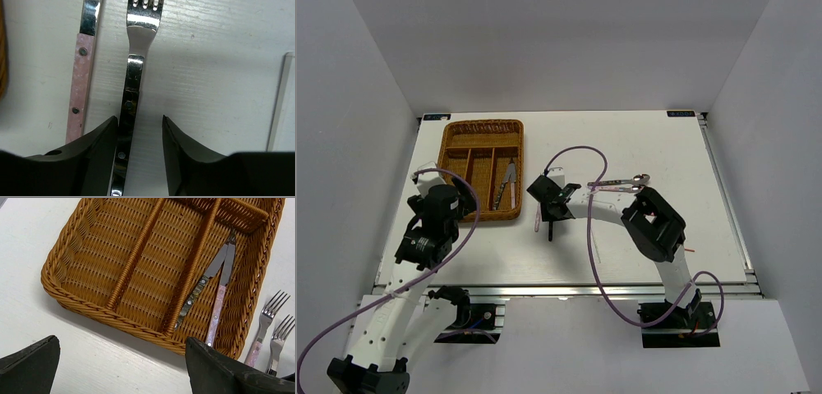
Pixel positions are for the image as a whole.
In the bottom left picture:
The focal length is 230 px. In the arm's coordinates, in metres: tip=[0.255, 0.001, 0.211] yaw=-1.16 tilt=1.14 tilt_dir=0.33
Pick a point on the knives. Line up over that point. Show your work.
Knives: at (227, 264)
Where the gripper would land: (103, 358)
Offset right in the image ~ 0.209 m
Offset up in the image ~ 0.163 m
Image right, in the arm's axes = (cos(yaw), sin(yaw)) = (cos(-1.16), sin(-1.16)) = (0.399, -0.917)
Image up, in the arm's axes = (-sin(yaw), cos(yaw)) = (0.917, 0.399)
Move = offset right * image right + offset up * image up = 0.209 * (0.399, -0.917) + 0.163 * (0.917, 0.399) = (0.233, -0.127) m
Target = tip + move = (0.255, 0.001) + (0.233, -0.127) = (0.488, -0.126) m
Length of the move = sqrt(0.233**2 + (-0.127)**2) = 0.265 m
Lined up before moving (within 0.02 m)? 0.265 >= 0.02, so no
